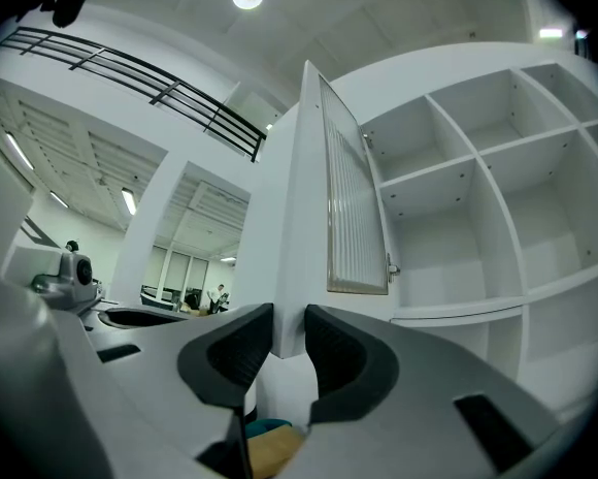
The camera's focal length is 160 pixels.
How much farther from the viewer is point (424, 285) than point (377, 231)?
12.6 cm
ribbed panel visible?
yep
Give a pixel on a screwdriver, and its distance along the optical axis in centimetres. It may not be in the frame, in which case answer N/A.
N/A
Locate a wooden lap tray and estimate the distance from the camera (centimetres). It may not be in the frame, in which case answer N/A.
N/A
